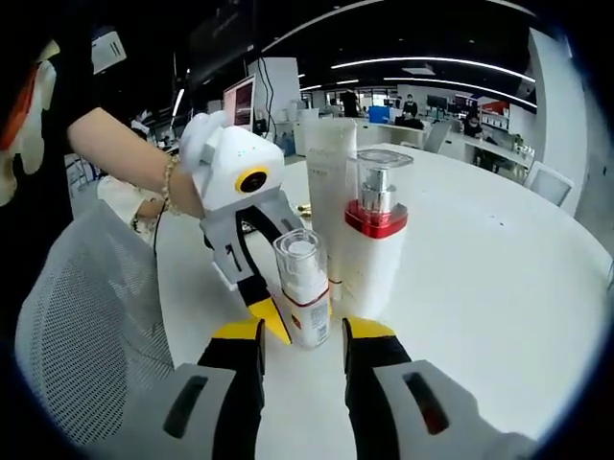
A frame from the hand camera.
Where along the depth axis is the surface at (x=129, y=213), counting from the camera, in centimeters? 59
What depth would a depth sensor at the camera report for the surface at (x=418, y=141), in centimeters? 216
Tell me the distance between the camera and the surface at (x=440, y=300). Give it in centimeters. 20
Can you measure the surface at (x=440, y=300) to the surface at (x=364, y=101), in centimeters? 591
How far is the surface at (x=364, y=101) from me, looking through this camera, in centimeters? 459
